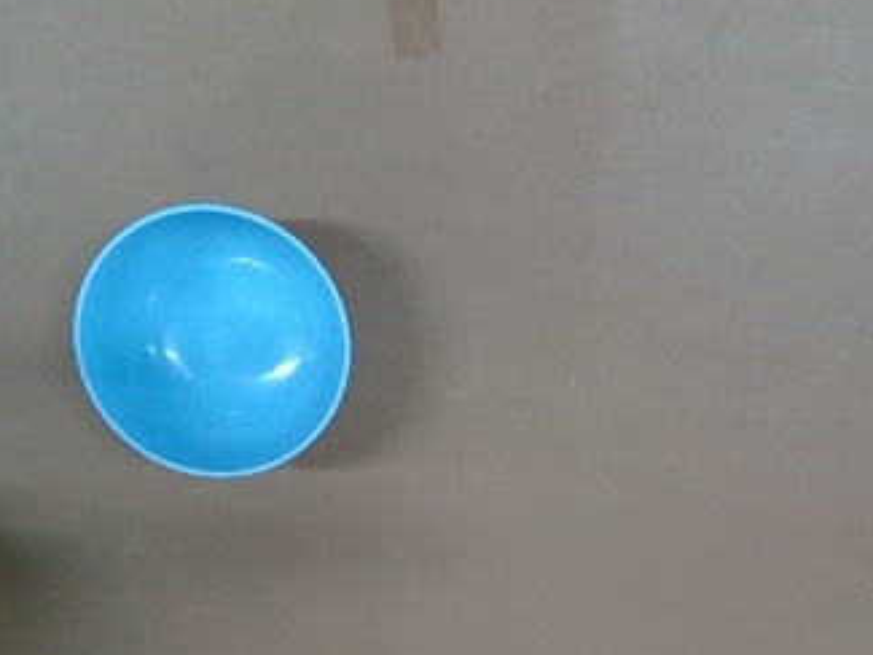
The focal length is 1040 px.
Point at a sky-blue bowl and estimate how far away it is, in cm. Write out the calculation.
Location: (213, 342)
Endpoints: (76, 340), (350, 340)
Apparent size = 350 - 76 = 274 px
Actual size ≈ 13.3 cm
Distance = focal length × actual size / apparent size = 1040 × 13.3 / 274 = 50.5 cm
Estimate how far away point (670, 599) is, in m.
0.601
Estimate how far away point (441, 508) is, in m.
0.586
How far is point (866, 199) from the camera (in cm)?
55.2
